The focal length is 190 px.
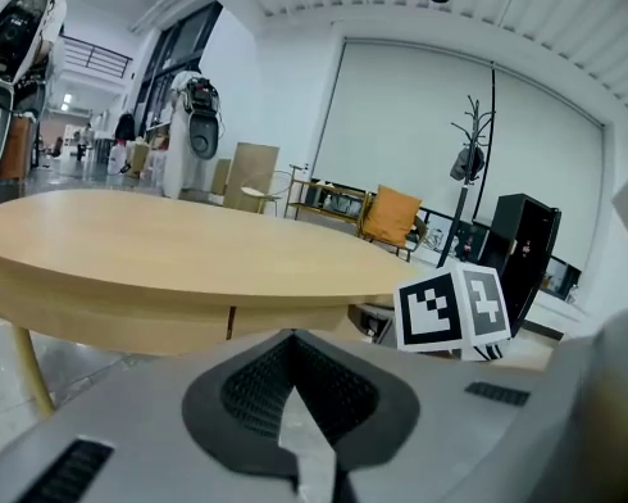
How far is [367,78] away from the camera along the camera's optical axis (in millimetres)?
1701

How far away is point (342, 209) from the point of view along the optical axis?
211.6cm

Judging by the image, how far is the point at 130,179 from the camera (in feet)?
5.734

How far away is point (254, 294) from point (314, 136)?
2.121 meters

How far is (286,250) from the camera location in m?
0.366

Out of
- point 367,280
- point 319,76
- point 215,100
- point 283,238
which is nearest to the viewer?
point 367,280

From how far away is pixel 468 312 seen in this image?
0.121 m

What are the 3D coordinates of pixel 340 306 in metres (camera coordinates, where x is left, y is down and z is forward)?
(-0.038, 0.077, 0.274)

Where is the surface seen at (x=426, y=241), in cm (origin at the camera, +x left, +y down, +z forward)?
(-112.2, -8.3, 183.2)

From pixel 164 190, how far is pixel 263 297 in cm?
208.7

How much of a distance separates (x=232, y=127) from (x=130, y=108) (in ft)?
14.424

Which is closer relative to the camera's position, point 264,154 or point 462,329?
point 462,329

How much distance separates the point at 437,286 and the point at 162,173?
8.978 feet

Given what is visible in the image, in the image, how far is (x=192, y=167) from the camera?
181.2 centimetres

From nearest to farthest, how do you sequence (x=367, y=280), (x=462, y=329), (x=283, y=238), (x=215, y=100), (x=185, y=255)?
(x=462, y=329), (x=185, y=255), (x=367, y=280), (x=283, y=238), (x=215, y=100)

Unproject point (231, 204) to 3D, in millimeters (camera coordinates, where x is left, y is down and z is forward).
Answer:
(1006, -568, 2197)

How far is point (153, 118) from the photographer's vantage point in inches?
121.12

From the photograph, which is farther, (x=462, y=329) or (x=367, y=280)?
(x=367, y=280)

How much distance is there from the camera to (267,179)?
2040mm

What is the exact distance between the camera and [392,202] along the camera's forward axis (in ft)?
5.239

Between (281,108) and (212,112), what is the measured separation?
84.1 cm

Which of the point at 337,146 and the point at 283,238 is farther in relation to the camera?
the point at 337,146

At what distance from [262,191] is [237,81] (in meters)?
1.696
